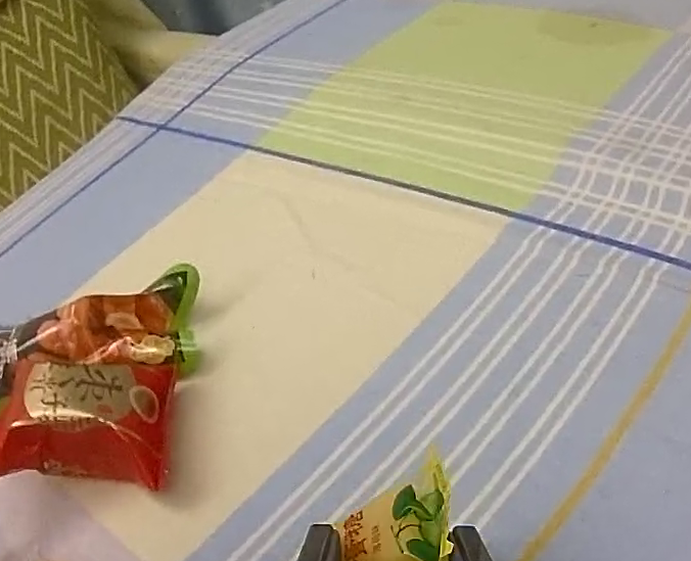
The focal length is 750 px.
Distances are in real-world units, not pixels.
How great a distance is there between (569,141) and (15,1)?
92.2 cm

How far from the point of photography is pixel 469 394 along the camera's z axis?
0.220 meters

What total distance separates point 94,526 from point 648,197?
0.221 m

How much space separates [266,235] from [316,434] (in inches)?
4.26

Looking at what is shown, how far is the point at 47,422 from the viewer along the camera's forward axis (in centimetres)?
21.3

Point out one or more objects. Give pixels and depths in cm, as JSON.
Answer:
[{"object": "yellow candy", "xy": [400, 540], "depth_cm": 13.5}]

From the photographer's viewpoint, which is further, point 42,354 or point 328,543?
point 42,354

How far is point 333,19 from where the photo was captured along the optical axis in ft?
1.548

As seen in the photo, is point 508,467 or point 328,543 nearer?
point 328,543

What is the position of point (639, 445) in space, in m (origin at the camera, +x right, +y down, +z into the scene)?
(0.078, 0.043, 0.191)

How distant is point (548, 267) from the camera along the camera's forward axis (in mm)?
253

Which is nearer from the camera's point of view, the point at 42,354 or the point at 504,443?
the point at 504,443

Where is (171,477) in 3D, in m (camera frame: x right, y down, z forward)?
(-0.054, 0.059, 0.225)

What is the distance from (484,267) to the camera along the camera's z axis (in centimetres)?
26.0

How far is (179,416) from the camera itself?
0.801ft

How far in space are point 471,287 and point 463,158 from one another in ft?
0.264

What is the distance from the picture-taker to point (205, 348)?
26.6cm

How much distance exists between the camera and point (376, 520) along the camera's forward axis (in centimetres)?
14.0
